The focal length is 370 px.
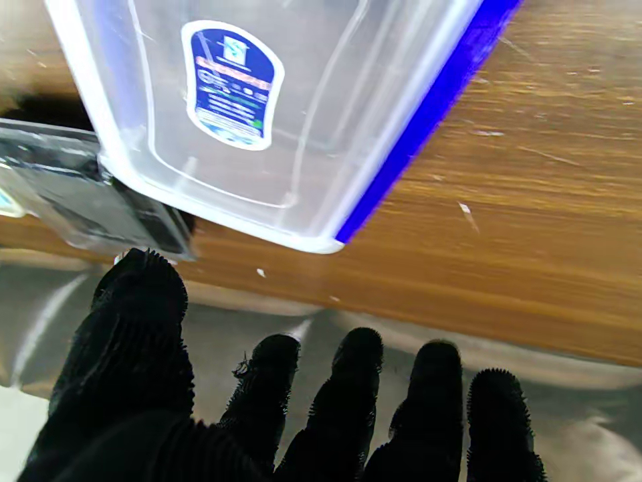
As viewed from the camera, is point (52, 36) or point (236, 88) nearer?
point (236, 88)

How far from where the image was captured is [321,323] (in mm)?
499

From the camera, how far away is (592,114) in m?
0.186

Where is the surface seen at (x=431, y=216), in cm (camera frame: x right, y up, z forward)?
(8.4, 1.8, 28.3)

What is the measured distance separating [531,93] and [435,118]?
0.289 ft

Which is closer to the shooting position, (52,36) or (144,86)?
(144,86)

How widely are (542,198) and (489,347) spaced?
0.902 feet

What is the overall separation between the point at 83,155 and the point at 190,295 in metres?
0.321

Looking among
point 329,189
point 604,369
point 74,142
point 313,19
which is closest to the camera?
point 313,19

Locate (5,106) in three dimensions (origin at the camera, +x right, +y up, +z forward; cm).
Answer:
(-26.9, 11.4, 30.3)

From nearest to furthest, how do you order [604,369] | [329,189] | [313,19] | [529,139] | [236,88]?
1. [313,19]
2. [236,88]
3. [329,189]
4. [529,139]
5. [604,369]

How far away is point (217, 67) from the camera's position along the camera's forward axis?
0.459 feet

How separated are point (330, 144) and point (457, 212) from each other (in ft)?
0.492

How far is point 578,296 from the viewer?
12.71 inches

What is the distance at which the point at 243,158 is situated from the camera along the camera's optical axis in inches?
7.05

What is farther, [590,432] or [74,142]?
[590,432]

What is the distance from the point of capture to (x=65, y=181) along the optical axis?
272 millimetres

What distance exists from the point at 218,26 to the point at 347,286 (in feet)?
1.095

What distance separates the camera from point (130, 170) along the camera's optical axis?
7.92 inches

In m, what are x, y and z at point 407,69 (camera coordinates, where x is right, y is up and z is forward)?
(0.028, 0.054, 0.120)

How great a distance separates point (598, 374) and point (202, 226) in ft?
1.610

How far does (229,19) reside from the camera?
0.407 feet

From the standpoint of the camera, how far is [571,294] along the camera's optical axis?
322 millimetres
